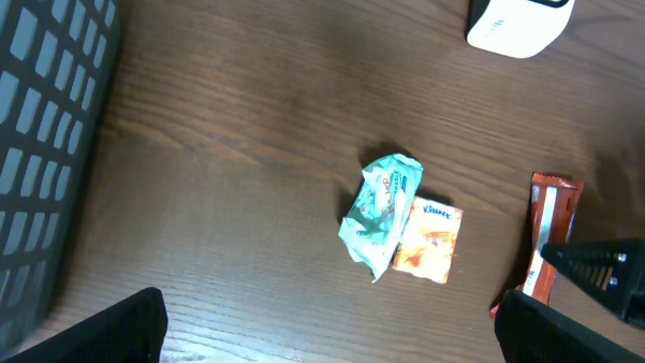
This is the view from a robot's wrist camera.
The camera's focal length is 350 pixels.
<question>how far is point (x=293, y=337) from point (x=585, y=277) in real life
Give it in cm. Round it. Just the number.</question>
<answer>27</answer>
<question>Depth reading at point (x=585, y=277)? Give it in cm. Round it. Just the number.</question>
<answer>30</answer>
<question>What's the 3D distance point (x=238, y=112) to point (x=525, y=53)? Give it in cm. Round it. Just the number.</question>
<answer>32</answer>
<question>Identify whichever of point (x=525, y=53) and point (x=293, y=337) lies farther from the camera.</question>
<answer>point (x=525, y=53)</answer>
<question>Depth comparison between point (x=470, y=255) and point (x=522, y=307): which is farther?</question>
<answer>point (x=470, y=255)</answer>
<question>Give the depth of point (x=44, y=201) relative to the camera. Give it in cm. Round it. Just the number.</question>
<answer>25</answer>
<question>Guess how far point (x=238, y=112) is from the lens. Give it in cm. Round it. Just the number.</question>
<answer>35</answer>
